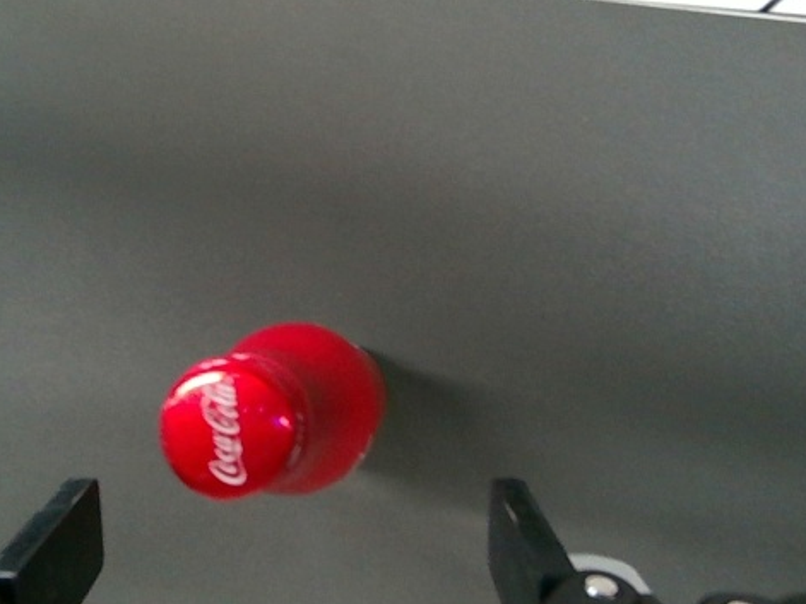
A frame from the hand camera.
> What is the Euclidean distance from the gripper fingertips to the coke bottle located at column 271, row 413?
That's about 43 mm.
